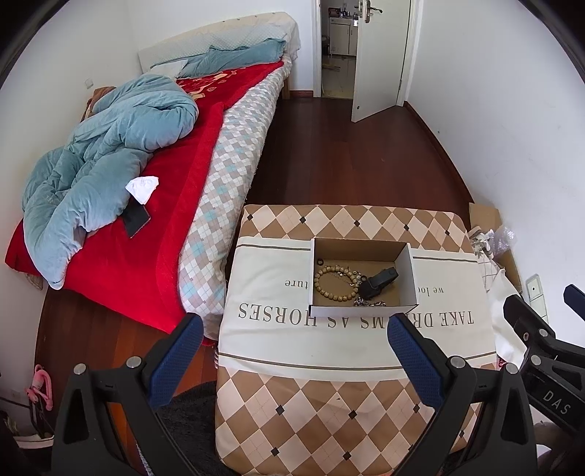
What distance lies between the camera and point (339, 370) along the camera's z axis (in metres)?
0.332

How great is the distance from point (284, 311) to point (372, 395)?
0.220 meters

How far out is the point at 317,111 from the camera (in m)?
1.680

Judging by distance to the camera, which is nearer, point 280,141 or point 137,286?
point 137,286

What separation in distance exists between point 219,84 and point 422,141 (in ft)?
5.086

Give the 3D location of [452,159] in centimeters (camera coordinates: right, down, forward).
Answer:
(109.3, -61.6, 117.7)

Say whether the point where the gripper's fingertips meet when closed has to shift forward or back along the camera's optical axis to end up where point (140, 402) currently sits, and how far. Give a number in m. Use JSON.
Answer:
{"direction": "back", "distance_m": 0.086}

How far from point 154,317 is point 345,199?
1.001 m

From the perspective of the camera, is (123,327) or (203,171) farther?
(123,327)

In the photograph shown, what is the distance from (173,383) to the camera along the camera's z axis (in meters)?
0.071

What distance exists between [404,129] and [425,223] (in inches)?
60.92

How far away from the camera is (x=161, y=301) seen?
1.387 ft

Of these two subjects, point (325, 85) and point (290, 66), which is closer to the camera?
point (290, 66)

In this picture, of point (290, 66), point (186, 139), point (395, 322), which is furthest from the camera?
point (290, 66)

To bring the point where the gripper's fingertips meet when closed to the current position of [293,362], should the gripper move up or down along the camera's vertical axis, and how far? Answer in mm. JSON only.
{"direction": "down", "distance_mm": 157}

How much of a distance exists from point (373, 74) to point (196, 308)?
1.887 m

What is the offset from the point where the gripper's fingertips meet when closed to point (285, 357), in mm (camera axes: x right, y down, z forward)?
(-15, 151, 218)

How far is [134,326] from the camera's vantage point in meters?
0.797

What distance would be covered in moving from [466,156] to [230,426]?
164.8 centimetres

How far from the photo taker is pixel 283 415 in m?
0.296

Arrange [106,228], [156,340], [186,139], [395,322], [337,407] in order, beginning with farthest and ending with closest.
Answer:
[156,340], [186,139], [106,228], [337,407], [395,322]

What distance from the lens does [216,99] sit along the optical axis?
851 mm

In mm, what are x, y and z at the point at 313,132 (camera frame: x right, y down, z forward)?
(140, -842, 1480)

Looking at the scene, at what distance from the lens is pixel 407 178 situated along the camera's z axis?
47.60 inches

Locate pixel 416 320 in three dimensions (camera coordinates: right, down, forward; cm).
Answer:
(23.1, 13.7, 36.5)

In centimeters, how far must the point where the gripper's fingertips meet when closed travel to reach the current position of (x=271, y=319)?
27.4

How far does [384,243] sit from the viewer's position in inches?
15.01
